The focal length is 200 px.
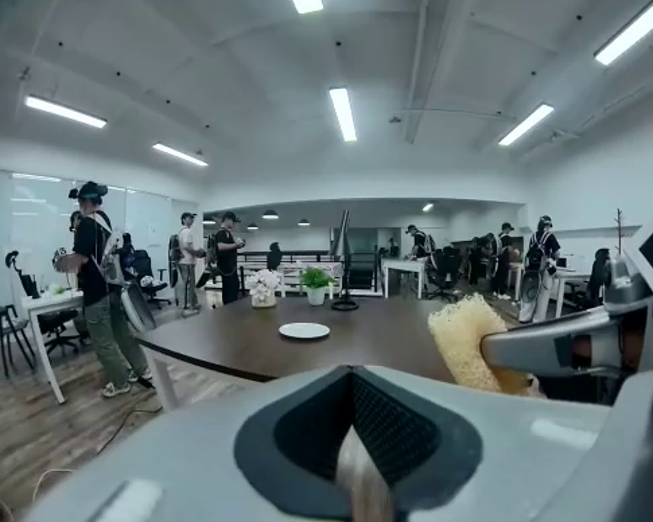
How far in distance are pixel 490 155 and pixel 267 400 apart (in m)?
5.204

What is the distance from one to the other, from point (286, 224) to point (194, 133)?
2989 millimetres

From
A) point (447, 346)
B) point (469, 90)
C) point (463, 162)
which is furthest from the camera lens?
point (463, 162)

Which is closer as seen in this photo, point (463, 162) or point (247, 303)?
point (247, 303)

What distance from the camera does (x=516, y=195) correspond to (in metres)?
3.181

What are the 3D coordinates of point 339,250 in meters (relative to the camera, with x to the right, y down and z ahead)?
(0.064, -0.049, 0.973)

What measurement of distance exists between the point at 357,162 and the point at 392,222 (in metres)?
1.767

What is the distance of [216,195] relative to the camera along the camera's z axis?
4.720 metres

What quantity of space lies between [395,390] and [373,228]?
202.37 inches

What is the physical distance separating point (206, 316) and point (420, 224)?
501.2cm

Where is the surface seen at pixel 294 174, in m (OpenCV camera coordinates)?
(-0.722, -1.886, 4.255)

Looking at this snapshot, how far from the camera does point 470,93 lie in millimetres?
2066

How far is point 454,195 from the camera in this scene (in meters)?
3.553

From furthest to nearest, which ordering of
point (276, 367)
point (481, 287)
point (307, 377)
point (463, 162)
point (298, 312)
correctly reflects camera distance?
point (481, 287) → point (463, 162) → point (298, 312) → point (276, 367) → point (307, 377)

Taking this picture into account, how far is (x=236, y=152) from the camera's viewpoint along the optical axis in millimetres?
4388

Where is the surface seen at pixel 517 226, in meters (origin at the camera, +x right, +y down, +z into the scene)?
(4.269, -0.811, 3.427)

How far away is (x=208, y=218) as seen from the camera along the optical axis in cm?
512.4

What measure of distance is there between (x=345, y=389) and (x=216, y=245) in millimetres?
3021

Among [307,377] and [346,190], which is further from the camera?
[346,190]

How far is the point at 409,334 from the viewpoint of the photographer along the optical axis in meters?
0.630

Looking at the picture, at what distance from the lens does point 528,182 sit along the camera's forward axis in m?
3.013

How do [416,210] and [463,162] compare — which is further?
[416,210]

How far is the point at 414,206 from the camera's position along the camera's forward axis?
471.5cm
